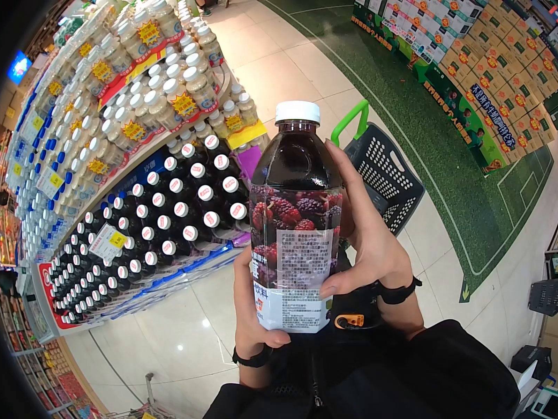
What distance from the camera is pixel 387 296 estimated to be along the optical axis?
10.18 inches

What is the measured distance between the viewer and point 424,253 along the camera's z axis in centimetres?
137.3

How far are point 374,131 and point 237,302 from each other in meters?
0.995

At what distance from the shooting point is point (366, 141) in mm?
1032

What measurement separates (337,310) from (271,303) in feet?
0.611

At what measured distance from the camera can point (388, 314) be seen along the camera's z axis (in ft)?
0.903

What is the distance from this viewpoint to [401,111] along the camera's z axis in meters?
1.622

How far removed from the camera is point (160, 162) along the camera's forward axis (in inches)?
34.09

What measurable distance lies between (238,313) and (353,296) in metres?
0.214

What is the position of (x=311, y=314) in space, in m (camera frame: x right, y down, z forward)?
(0.028, 0.099, 0.184)

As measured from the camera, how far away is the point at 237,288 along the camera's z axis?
0.233 m

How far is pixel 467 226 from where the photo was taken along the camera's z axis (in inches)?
54.98

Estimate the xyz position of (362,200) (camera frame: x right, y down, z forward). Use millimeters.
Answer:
(75, -8, 185)

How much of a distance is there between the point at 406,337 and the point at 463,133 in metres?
2.399

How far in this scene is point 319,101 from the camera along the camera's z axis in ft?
5.577

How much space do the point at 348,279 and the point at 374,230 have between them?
54mm

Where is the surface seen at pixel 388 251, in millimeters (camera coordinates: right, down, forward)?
(111, 43, 197)
